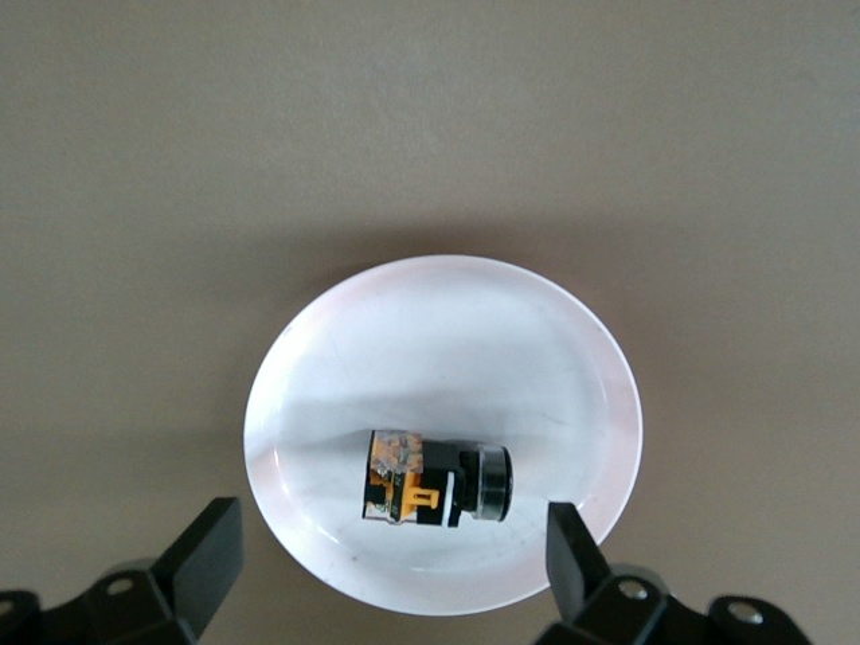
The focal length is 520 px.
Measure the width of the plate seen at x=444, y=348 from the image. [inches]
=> Probably around 7.3 inches.
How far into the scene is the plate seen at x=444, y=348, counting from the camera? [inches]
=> It's about 9.7 inches away.
